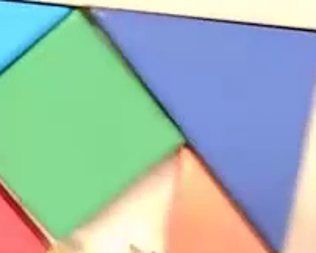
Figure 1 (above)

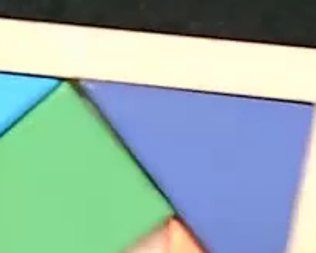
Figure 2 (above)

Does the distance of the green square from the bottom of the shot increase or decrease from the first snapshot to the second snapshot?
Decrease
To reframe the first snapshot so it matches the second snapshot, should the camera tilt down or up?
Up
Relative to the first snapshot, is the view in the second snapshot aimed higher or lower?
Higher
